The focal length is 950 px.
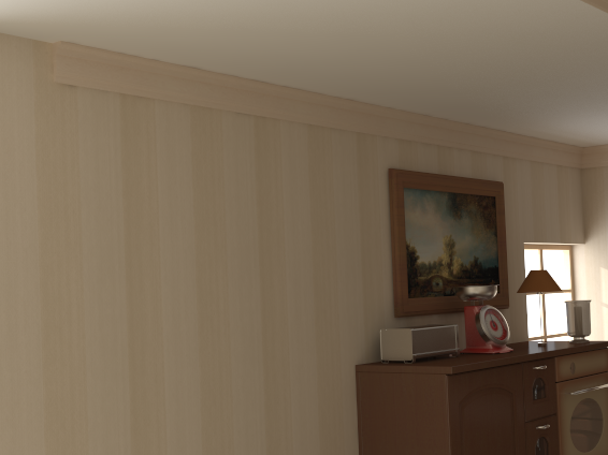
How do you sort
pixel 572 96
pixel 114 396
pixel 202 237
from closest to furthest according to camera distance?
pixel 114 396
pixel 202 237
pixel 572 96

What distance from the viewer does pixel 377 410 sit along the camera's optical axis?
13.2ft

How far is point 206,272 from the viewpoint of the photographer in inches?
139

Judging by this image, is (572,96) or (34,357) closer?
(34,357)

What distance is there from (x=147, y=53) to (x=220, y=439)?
140cm

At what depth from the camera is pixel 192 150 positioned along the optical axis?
3538 mm

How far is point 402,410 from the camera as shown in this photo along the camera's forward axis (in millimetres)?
3929

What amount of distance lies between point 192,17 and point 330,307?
1.55 metres

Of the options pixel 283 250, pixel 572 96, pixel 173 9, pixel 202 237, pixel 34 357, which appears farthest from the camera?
pixel 572 96

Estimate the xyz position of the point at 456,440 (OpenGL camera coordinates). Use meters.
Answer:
(0.61, -0.86, -3.79)

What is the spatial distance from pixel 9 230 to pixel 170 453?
96cm

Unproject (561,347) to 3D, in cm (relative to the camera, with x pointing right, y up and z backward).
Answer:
(127, -59, -459)

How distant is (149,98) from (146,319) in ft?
2.53

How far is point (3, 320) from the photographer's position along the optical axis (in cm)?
295

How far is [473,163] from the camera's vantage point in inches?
194

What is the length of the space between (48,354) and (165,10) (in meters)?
1.12

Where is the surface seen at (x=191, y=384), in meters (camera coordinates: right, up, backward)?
(-0.40, -0.56, -3.45)

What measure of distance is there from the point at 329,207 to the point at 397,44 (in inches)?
39.6

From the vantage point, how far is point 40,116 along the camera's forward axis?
310 cm

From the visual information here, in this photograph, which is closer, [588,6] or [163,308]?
[588,6]

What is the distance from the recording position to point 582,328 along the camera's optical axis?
4809 mm

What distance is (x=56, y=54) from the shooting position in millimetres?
3133
